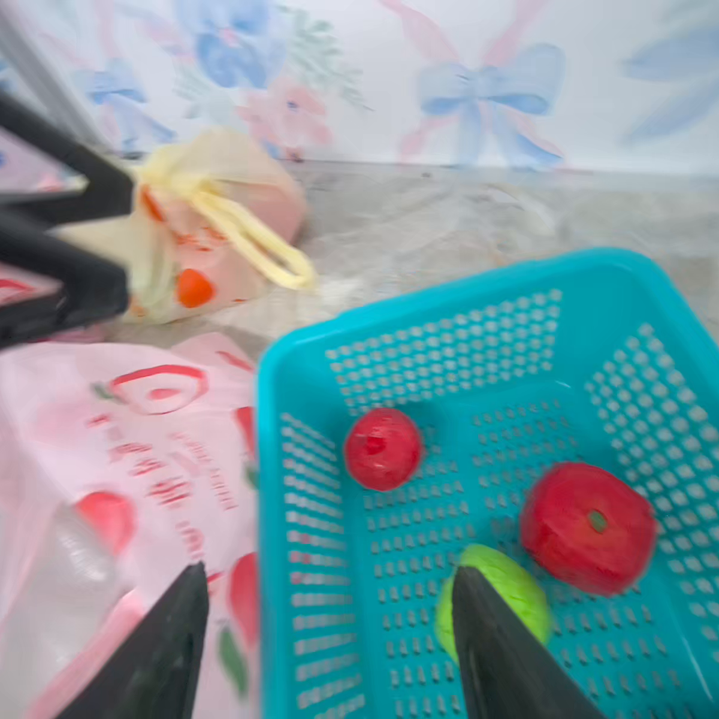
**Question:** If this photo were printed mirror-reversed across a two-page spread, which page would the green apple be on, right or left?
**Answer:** left

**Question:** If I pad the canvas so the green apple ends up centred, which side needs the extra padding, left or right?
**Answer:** right

